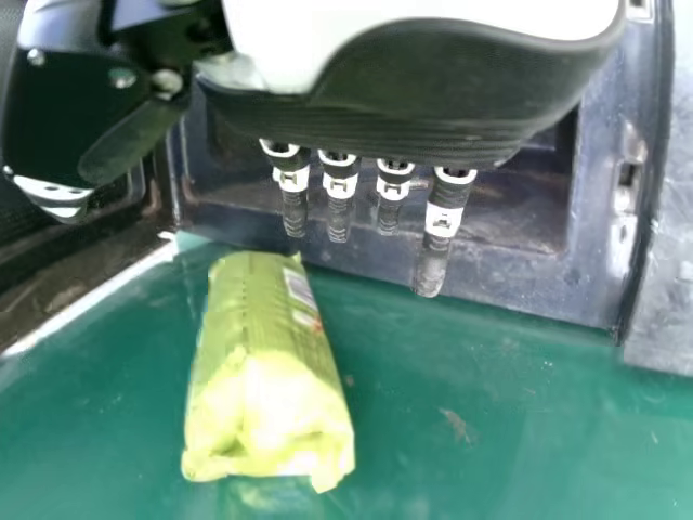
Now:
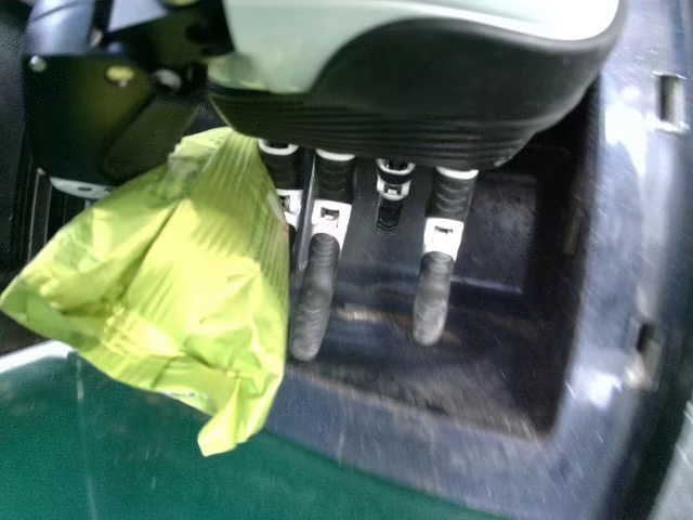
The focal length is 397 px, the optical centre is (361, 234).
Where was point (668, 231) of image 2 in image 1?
[639, 95]
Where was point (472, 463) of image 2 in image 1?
[508, 275]
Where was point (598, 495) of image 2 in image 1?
[603, 299]
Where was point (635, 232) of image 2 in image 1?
[615, 96]
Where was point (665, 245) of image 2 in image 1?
[637, 106]
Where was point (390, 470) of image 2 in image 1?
[449, 287]
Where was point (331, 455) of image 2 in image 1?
[404, 282]
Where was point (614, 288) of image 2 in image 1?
[600, 138]
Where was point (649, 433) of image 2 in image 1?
[635, 249]
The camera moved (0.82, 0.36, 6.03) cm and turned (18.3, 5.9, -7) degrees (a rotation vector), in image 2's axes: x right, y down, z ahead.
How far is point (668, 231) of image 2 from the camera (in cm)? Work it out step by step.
Same point in image 1: (639, 95)
Lens distortion: too large to triangulate
Depth ≈ 12.0 cm
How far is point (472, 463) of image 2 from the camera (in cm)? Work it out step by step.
Same point in image 1: (508, 275)
Lens distortion: too large to triangulate
Depth ≈ 15.0 cm
